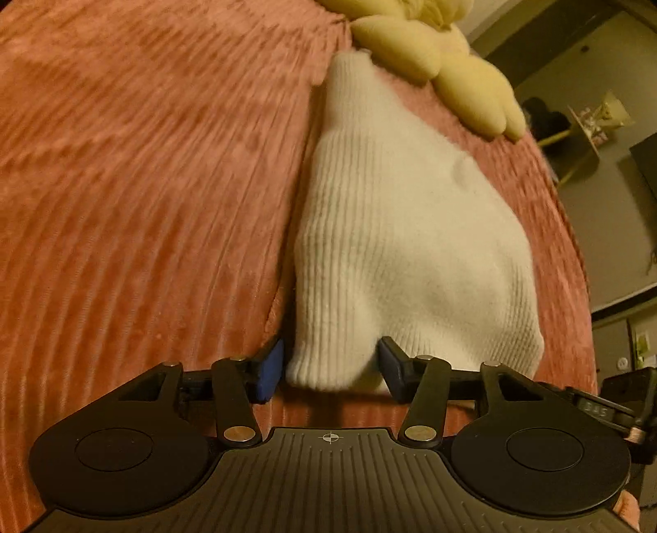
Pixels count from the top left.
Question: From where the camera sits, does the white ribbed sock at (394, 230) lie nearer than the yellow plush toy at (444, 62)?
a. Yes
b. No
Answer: a

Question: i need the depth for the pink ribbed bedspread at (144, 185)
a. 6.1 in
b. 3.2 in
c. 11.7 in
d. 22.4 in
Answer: a

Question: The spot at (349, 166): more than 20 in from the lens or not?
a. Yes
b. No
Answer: b

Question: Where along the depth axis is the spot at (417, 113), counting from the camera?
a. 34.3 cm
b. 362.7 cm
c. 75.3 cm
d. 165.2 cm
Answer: a

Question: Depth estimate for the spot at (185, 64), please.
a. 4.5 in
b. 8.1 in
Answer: b

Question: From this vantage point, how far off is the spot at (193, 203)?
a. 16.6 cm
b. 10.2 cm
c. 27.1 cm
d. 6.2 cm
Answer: a

